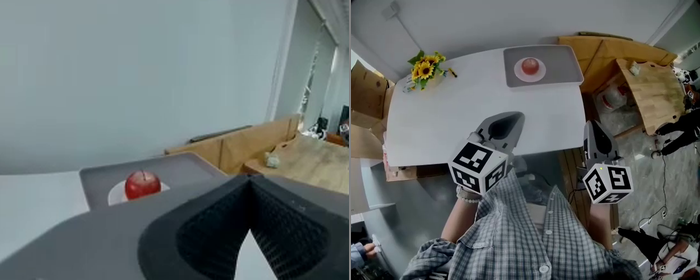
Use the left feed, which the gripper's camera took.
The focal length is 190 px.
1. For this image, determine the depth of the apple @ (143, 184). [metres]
0.455 meters, roughly.
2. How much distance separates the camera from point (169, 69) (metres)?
Depth: 0.815 meters.
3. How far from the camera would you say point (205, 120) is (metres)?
I'd say 1.085 meters.
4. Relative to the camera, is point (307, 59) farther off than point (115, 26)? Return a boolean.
True
